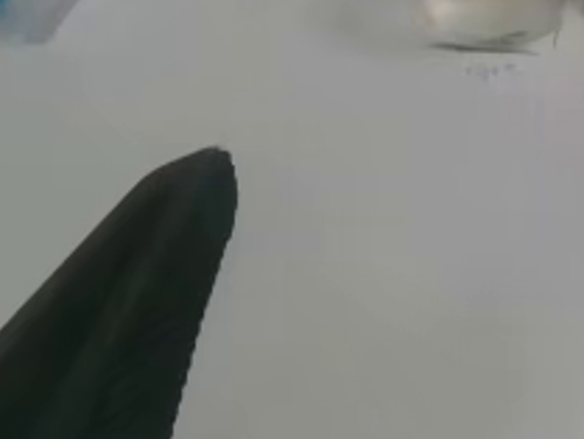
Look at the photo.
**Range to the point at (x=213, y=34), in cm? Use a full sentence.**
From the lens, the point at (x=213, y=34) is about 43.9 centimetres away.

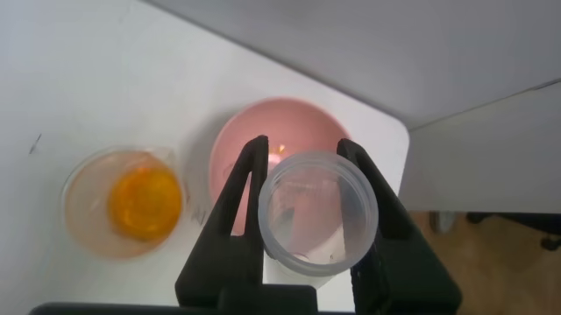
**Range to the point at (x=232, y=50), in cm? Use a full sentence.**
From the lens, the point at (x=232, y=50) is about 34.1 centimetres away.

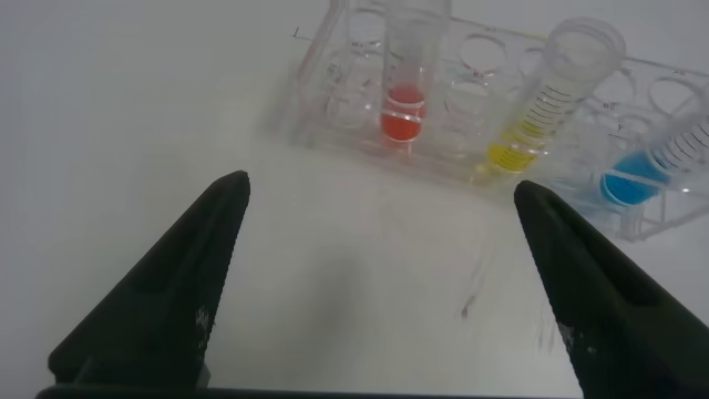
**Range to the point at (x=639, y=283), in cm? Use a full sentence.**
From the lens, the point at (x=639, y=283) is about 7.7 centimetres away.

